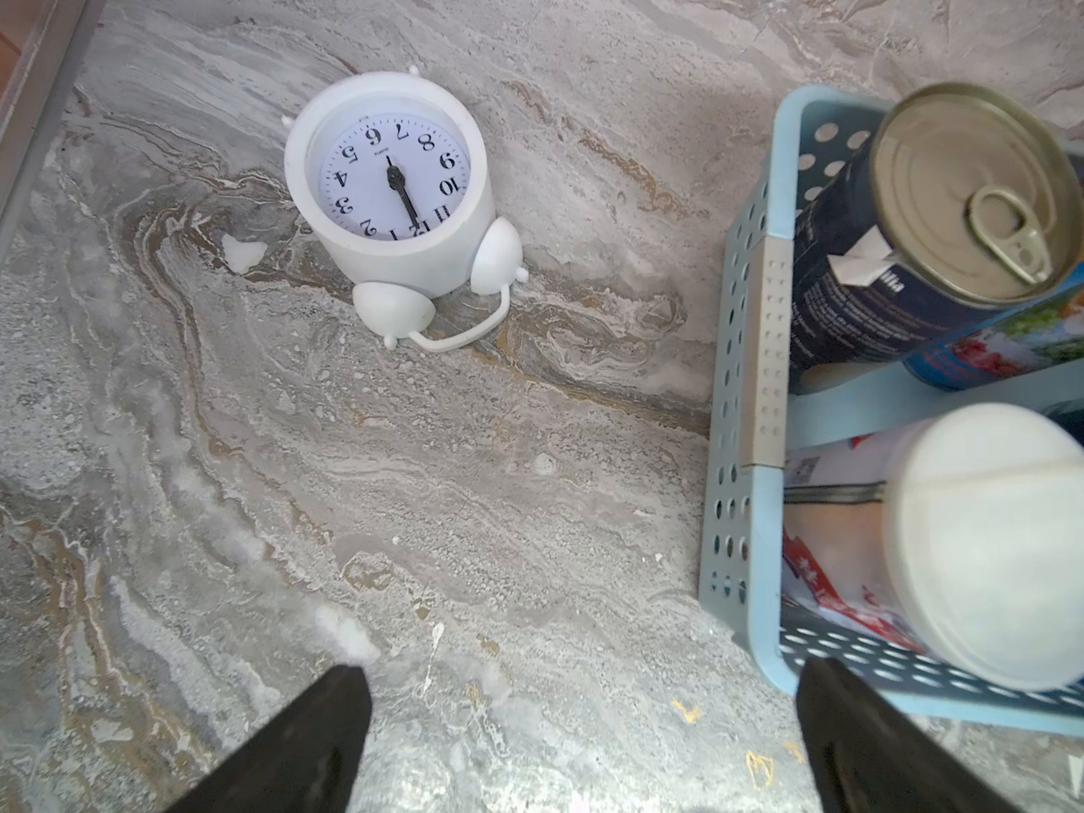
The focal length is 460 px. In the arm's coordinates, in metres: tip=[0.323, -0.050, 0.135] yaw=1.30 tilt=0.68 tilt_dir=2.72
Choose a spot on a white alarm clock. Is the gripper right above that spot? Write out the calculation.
White alarm clock: pixel (388, 179)
Spot straight below the gripper: (552, 587)
Error right in the picture ≈ -0.079 m
Error up in the picture ≈ 0.172 m
Picture right, in the arm's axes = (cos(yaw), sin(yaw)) = (cos(1.30), sin(1.30)) = (0.267, 0.964)
Picture up, in the arm's axes = (-sin(yaw), cos(yaw)) = (-0.964, 0.267)
Move = error right * picture right + error up * picture up = -0.079 * (0.267, 0.964) + 0.172 * (-0.964, 0.267) = (-0.187, -0.030) m
New position = tip + move = (0.323, -0.050) + (-0.187, -0.030) = (0.136, -0.080) m
Distance to move = sqrt((-0.187)^2 + (-0.030)^2) = 0.189 m
Lined up (within 0.02 m)? 0.189 >= 0.02, so no
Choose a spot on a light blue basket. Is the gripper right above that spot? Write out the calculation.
Light blue basket: pixel (765, 423)
Spot straight below the gripper: (552, 587)
Error right in the picture ≈ 0.066 m
Error up in the picture ≈ 0.059 m
Picture right, in the arm's axes = (cos(yaw), sin(yaw)) = (cos(1.30), sin(1.30)) = (0.267, 0.964)
Picture up, in the arm's axes = (-sin(yaw), cos(yaw)) = (-0.964, 0.267)
Move = error right * picture right + error up * picture up = 0.066 * (0.267, 0.964) + 0.059 * (-0.964, 0.267) = (-0.039, 0.079) m
New position = tip + move = (0.323, -0.050) + (-0.039, 0.079) = (0.284, 0.029) m
Distance to move = sqrt((-0.039)^2 + 0.079^2) = 0.088 m
Lined up (within 0.02 m)? 0.088 >= 0.02, so no
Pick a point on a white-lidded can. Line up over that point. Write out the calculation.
White-lidded can: pixel (959, 537)
Spot straight below the gripper: (552, 587)
Error right in the picture ≈ 0.093 m
Error up in the picture ≈ 0.026 m
Picture right, in the arm's axes = (cos(yaw), sin(yaw)) = (cos(1.30), sin(1.30)) = (0.267, 0.964)
Picture up, in the arm's axes = (-sin(yaw), cos(yaw)) = (-0.964, 0.267)
Move = error right * picture right + error up * picture up = 0.093 * (0.267, 0.964) + 0.026 * (-0.964, 0.267) = (0.000, 0.097) m
New position = tip + move = (0.323, -0.050) + (0.000, 0.097) = (0.323, 0.047) m
Distance to move = sqrt(0.000^2 + 0.097^2) = 0.097 m
Lined up before the move (within 0.02 m)? 0.097 >= 0.02, so no
